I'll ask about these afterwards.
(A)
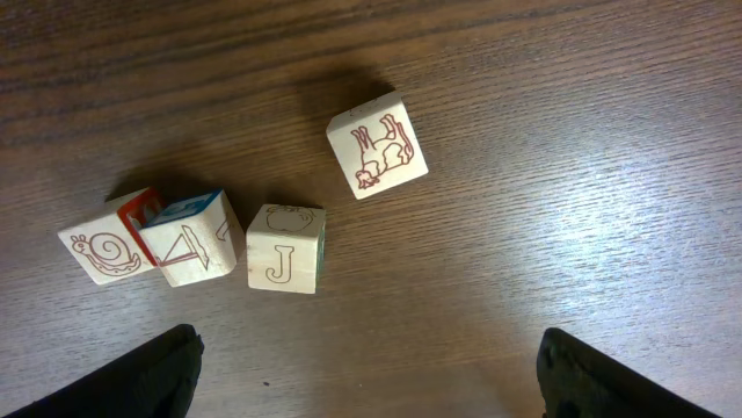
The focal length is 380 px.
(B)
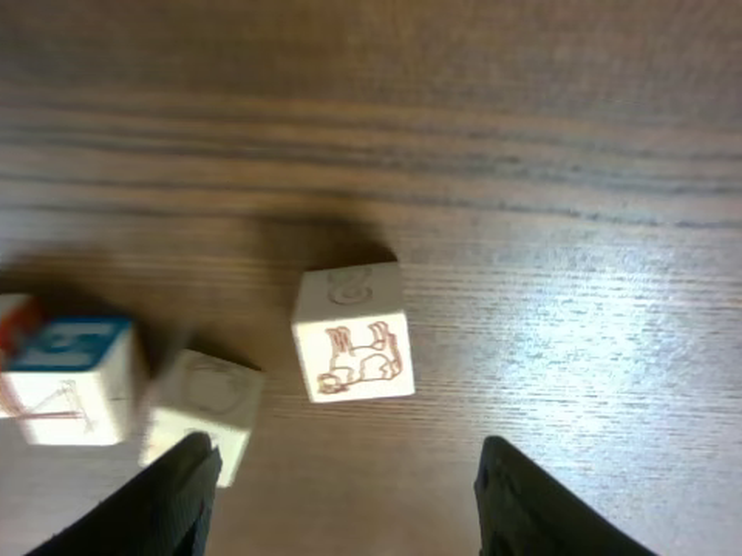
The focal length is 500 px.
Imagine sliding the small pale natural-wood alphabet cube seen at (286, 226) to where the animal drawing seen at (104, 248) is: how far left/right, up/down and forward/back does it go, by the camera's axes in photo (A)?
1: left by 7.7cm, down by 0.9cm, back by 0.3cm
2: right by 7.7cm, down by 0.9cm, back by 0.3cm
1
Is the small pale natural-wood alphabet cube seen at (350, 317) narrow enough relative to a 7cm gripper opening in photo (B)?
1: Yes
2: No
1
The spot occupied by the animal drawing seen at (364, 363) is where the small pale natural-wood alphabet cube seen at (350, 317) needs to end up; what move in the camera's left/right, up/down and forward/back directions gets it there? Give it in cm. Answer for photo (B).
right by 0.4cm, down by 1.3cm, forward by 0.7cm
